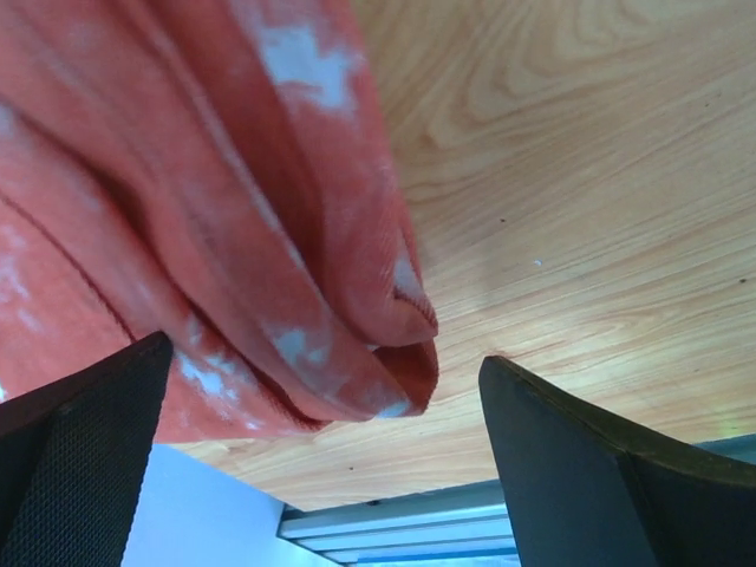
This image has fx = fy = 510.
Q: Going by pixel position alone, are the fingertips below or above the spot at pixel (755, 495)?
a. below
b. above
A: b
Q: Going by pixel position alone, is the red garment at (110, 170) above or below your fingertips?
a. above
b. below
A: a
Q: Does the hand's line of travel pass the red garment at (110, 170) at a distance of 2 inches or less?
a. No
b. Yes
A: a
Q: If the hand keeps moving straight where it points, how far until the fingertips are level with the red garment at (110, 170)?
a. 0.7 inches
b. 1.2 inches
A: a
